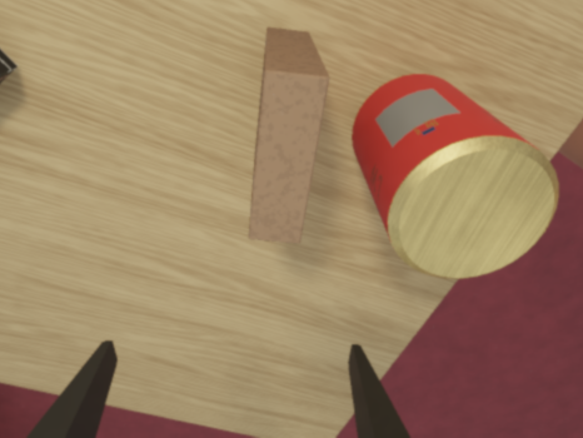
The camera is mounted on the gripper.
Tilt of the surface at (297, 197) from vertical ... 90 deg
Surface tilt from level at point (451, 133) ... 90 deg
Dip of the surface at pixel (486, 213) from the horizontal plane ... 0 deg
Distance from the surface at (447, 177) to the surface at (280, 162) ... 69 millimeters
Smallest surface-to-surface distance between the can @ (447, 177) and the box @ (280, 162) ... 36 millimeters
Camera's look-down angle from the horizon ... 58 deg
